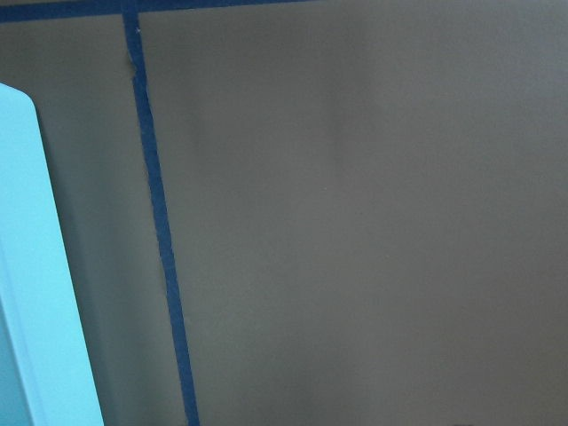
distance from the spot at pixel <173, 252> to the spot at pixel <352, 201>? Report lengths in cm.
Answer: Around 14.1 cm, point to point.
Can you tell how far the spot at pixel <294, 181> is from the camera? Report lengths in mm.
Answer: 308 mm.
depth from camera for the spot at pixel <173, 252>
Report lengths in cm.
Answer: 30.6 cm from the camera.
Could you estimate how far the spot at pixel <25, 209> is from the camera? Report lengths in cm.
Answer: 23.2 cm, roughly.
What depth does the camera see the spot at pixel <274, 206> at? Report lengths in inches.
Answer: I'd say 12.2 in.
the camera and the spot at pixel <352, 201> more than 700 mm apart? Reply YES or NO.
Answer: NO.
